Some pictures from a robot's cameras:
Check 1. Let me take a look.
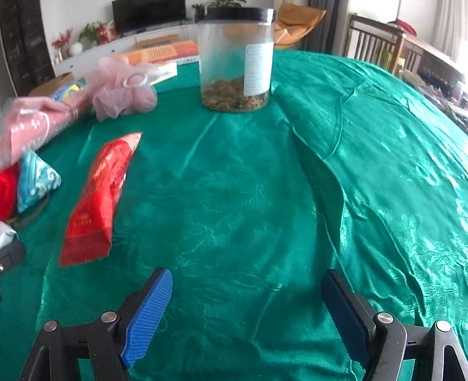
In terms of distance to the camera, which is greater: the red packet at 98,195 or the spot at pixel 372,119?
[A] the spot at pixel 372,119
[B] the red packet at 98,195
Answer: A
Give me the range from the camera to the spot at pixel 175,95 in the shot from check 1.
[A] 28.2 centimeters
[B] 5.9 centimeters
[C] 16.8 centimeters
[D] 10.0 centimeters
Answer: A
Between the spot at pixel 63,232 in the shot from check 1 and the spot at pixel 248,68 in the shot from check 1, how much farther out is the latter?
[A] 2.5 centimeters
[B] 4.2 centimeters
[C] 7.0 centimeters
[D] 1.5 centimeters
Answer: C
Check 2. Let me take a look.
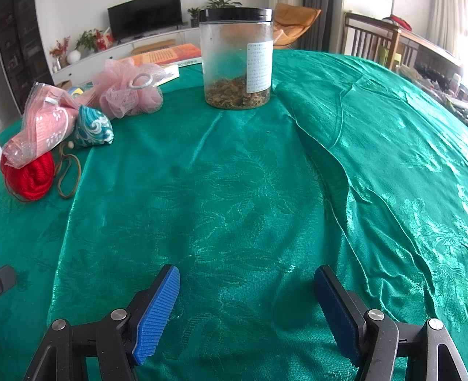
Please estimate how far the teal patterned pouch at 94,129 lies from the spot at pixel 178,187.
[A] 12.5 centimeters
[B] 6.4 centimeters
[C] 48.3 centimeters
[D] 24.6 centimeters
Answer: A
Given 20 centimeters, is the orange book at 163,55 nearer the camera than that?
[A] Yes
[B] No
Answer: B
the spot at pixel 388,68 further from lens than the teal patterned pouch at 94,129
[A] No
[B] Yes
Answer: B
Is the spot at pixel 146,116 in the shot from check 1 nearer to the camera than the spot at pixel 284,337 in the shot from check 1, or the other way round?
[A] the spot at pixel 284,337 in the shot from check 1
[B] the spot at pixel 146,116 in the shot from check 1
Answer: A
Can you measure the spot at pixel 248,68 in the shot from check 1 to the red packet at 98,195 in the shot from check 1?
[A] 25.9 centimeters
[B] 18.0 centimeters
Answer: B
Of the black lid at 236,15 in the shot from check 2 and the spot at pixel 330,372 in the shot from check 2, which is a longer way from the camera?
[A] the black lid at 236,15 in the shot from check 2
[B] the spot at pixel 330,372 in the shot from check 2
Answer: A
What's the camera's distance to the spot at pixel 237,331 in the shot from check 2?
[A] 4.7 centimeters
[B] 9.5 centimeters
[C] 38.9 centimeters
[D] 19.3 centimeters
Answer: B
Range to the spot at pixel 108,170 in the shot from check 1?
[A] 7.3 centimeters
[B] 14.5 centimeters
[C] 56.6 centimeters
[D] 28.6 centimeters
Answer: B
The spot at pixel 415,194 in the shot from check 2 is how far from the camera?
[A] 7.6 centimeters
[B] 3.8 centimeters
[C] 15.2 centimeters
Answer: C
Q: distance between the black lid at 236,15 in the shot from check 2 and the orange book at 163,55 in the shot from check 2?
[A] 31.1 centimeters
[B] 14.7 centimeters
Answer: A
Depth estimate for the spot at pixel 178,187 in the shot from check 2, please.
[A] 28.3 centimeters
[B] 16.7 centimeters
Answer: B
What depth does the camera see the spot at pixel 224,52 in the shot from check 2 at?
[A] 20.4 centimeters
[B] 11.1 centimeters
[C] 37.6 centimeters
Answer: A
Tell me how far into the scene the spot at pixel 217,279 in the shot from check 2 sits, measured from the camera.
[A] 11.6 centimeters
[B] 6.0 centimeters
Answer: A
